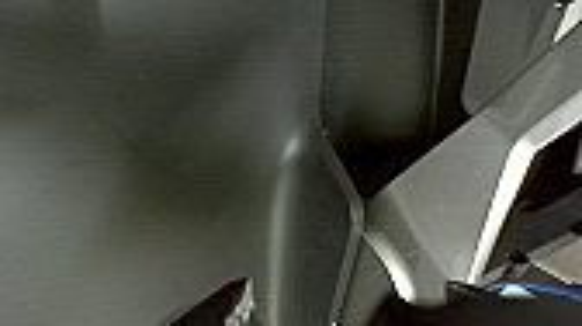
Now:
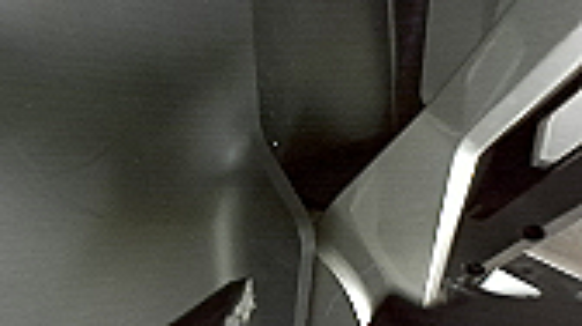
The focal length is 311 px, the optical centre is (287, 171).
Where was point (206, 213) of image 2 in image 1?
[266, 189]
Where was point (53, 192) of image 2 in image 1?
[150, 155]
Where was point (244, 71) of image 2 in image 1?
[312, 62]
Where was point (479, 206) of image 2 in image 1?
[527, 202]
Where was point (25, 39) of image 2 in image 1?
[146, 20]
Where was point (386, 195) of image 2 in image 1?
[437, 186]
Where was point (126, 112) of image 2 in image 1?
[213, 90]
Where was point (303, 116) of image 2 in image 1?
[351, 109]
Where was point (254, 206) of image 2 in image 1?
[310, 187]
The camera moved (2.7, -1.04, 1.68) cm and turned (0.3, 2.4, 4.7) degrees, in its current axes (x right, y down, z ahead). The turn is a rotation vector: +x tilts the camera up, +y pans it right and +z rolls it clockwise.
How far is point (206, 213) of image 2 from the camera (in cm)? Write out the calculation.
Match in image 1: (266, 189)
Lens distortion: small
Corrected for the turn = (266, 189) rotated by (-0.3, -2.4, -4.7) degrees = (254, 193)
Parallax in x = 254 - 206 = 48 px
Pixels from centre = 254 - 287 = -33 px
Depth = (focal length * move right - pixels from centre * move ahead) / parallax = (311 * 2.7 - (-33) * 1.68) / 48 = (839.7 - (-55.44)) / 48 = 895.14 / 48 = 18.6 cm
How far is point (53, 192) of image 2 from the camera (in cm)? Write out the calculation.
Match in image 1: (150, 155)
Lens distortion: small
Corrected for the turn = (150, 155) rotated by (-0.3, -2.4, -4.7) degrees = (133, 168)
Parallax in x = 133 - 53 = 80 px
Pixels from centre = 133 - 287 = -154 px
Depth = (focal length * move right - pixels from centre * move ahead) / parallax = (311 * 2.7 - (-154) * 1.68) / 80 = (839.7 - (-258.72)) / 80 = 1098.42 / 80 = 13.7 cm
